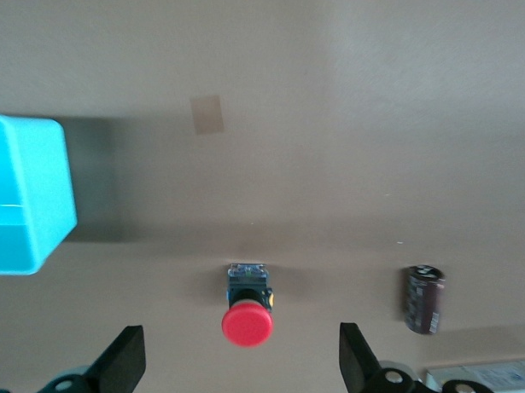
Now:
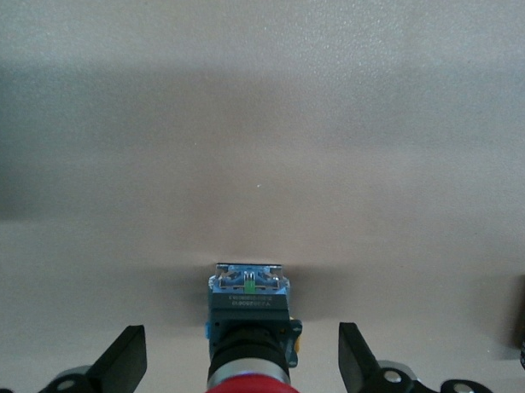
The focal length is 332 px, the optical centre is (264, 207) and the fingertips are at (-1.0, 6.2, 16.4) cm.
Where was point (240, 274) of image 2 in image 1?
[243, 268]
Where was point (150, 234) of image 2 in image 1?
[197, 248]
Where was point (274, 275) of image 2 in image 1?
[261, 269]
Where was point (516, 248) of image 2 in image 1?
[391, 254]
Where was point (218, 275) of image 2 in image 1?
[232, 269]
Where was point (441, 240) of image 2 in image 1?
[349, 250]
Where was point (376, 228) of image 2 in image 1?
[314, 244]
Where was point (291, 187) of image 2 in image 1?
[268, 223]
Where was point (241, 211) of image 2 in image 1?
[243, 236]
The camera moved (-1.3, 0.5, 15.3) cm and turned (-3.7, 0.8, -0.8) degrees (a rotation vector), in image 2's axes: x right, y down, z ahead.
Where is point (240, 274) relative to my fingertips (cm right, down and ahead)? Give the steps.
In image 1: (243, 268)
Lens distortion: small
Without the rotation = (243, 268) rotated by (3.7, -0.8, 0.8) degrees = (238, 246)
Disparity in y = 246 - 274 = -28 px
Pixels from centre = 246 - 207 = 39 px
Depth = (focal length × move down - pixels from centre × move ahead) / disparity = (332 × 0.5 - 39 × 15.3) / (-28) = (166 - 596.7) / (-28) = -430.7 / (-28) = 15.4 cm
Right of the camera = (x - centre x) × depth / focal length = (240 - 264) × 15.4 / 332 = -1.1 cm
Down from the camera = (y - centre y) × depth / focal length = (274 - 207) × 15.4 / 332 = 3.1 cm
Offset = (right, down, depth) - fingertips = (-1.1, 3.1, 15.4) - (-1.0, 6.2, 16.4) = (-0.1, -3.1, -1.0) cm
Is that point where the fingertips would close? no
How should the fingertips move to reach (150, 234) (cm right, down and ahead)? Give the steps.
In image 1: (197, 248)
Lens distortion: small
Without the rotation = (197, 248) rotated by (3.7, -0.8, 0.8) degrees = (192, 225)
Disparity in x = 192 - 150 = 42 px
Pixels from centre = 192 - 264 = -72 px
Depth = (focal length × move right - pixels from centre × move ahead) / disparity = (332 × (-1.3) - (-72) × 15.3) / 42 = (-431.6 - (-1101.6)) / 42 = 670 / 42 = 16.0 cm
Right of the camera = (x - centre x) × depth / focal length = (150 - 264) × 16.0 / 332 = -5.5 cm
Down from the camera = (y - centre y) × depth / focal length = (234 - 207) × 16.0 / 332 = 1.3 cm
Offset = (right, down, depth) - fingertips = (-5.5, 1.3, 16.0) - (-1.0, 6.2, 16.4) = (-4.5, -4.9, -0.4) cm
Is that point where the fingertips would close? no
